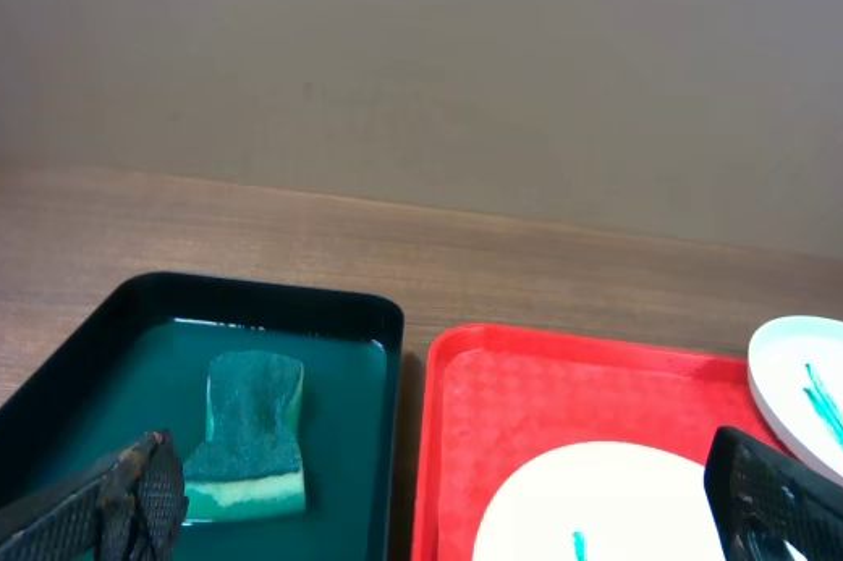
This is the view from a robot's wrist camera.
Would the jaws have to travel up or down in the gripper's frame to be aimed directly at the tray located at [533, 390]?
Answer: It's down in the gripper's frame.
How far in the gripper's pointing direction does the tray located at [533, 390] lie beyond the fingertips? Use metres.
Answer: The tray located at [533, 390]: 0.220 metres.
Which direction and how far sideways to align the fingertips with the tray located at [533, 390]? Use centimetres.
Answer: Best guess: 6.0 centimetres to the right.
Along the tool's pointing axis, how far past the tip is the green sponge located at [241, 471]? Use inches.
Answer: 4.2 inches more.
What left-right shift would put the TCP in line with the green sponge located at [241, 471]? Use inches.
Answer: 3.7 inches to the left, approximately.
